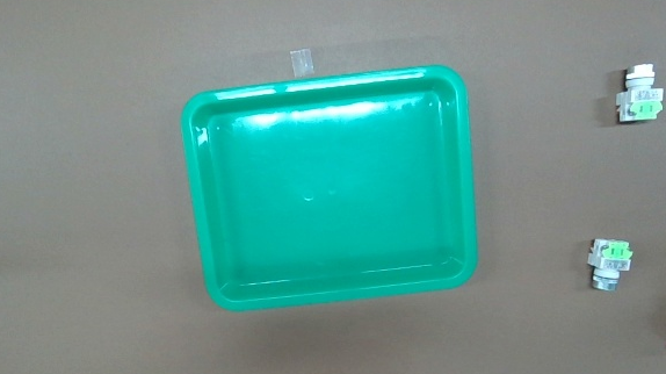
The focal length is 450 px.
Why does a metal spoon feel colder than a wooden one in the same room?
Metal conducts heat away from your hand faster than wood does, so it feels colder even at the same temperature.
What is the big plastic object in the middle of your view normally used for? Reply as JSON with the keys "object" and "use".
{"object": "tray", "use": "holding or carrying small items"}
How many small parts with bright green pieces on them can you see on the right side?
Two
Before I do anything, I need to know how wide the green tray near (328, 85) is. Measure in centimetres. Round it. Number only.
33
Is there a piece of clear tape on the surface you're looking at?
Yes, there is.
